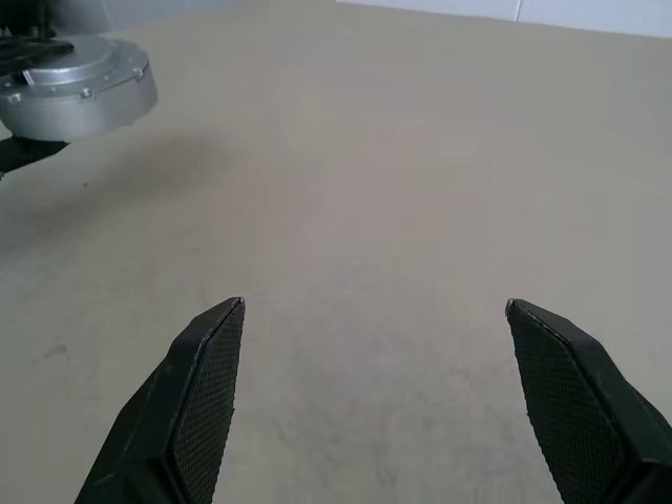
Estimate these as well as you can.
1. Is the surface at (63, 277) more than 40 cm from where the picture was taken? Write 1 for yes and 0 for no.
0
